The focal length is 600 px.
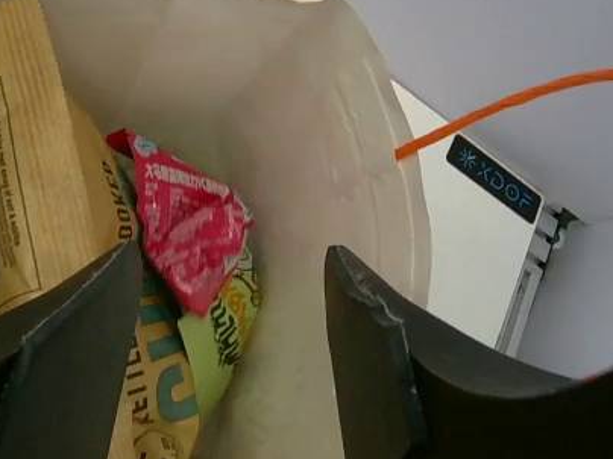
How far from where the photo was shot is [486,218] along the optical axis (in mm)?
563

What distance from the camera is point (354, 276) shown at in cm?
12.2

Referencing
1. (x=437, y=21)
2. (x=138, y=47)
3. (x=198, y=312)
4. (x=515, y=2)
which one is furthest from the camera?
(x=437, y=21)

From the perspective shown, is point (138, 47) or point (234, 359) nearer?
point (138, 47)

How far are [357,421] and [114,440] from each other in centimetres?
10.1

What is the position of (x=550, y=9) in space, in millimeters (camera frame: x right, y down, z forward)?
(174, -158, 429)

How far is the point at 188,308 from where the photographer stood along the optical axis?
24.6 centimetres

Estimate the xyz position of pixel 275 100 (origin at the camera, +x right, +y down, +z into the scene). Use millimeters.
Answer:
(-14, -57, 258)

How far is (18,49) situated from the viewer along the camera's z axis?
178mm

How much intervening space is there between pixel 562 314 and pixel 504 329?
0.060m

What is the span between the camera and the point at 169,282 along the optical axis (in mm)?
240

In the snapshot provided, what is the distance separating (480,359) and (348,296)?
40 millimetres

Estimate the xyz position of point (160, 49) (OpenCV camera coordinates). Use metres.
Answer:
(-0.058, -0.071, 0.226)

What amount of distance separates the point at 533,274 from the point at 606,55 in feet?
0.759

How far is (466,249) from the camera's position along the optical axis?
0.546m

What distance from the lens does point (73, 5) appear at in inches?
7.37

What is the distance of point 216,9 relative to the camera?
206 mm

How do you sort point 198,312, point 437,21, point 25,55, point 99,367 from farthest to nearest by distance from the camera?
1. point 437,21
2. point 198,312
3. point 25,55
4. point 99,367

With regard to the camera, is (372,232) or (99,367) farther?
(372,232)

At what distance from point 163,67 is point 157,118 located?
0.165 feet

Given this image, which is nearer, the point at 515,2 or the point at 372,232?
the point at 372,232

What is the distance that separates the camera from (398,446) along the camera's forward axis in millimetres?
79

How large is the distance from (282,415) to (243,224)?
0.297 feet
